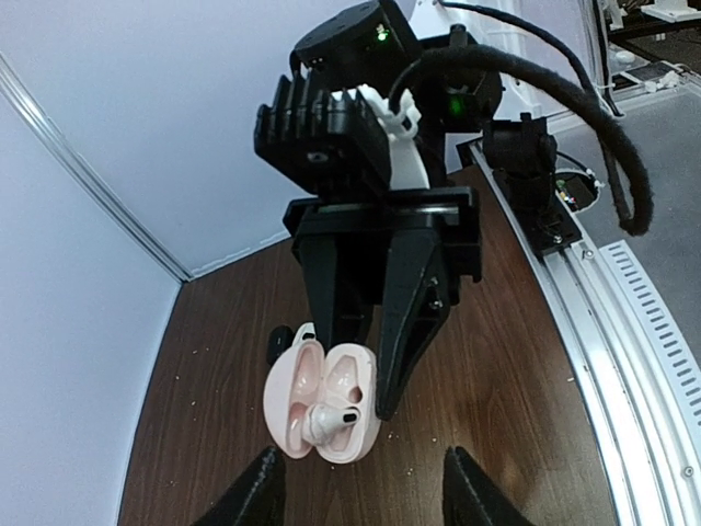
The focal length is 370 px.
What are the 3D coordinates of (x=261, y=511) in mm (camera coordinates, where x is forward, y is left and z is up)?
(70, 23, -54)

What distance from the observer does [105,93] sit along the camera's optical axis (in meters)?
0.529

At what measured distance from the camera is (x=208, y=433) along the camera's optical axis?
48.3cm

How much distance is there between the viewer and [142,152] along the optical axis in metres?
0.628

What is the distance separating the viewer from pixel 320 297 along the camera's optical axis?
0.529ft

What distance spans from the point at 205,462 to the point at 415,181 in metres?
0.488

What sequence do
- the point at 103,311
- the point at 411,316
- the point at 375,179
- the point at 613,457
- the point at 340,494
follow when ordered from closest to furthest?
the point at 375,179
the point at 411,316
the point at 613,457
the point at 340,494
the point at 103,311

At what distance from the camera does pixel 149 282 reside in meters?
0.754

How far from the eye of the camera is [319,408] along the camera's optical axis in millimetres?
132

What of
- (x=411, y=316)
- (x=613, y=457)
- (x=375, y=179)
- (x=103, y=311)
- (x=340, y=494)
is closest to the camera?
(x=375, y=179)

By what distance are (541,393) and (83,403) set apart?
2.299ft

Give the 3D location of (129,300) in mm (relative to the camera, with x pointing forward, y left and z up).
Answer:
(684, 493, -58)

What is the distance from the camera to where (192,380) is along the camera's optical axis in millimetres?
574

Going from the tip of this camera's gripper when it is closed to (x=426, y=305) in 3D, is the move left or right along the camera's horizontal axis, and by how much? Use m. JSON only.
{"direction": "right", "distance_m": 0.032}

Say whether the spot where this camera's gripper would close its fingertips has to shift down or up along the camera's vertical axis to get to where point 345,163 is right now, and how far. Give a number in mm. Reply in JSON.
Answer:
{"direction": "up", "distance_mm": 89}

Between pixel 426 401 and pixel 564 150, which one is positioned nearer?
pixel 426 401

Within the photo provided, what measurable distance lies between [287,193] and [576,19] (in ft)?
2.104

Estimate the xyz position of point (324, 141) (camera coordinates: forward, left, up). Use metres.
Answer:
(0.104, 0.010, 0.039)

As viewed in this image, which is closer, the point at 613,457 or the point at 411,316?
the point at 411,316

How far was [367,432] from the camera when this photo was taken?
13.3cm

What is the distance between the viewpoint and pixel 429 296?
17.4 centimetres

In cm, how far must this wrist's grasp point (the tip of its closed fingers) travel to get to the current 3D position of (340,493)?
31.7

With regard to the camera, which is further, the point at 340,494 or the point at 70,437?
the point at 70,437

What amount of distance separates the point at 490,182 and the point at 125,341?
29.45 inches

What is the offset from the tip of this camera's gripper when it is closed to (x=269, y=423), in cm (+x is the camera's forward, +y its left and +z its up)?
(3.6, 3.5, -0.4)

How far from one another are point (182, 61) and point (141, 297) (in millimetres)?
498

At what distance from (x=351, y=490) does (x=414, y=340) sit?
265mm
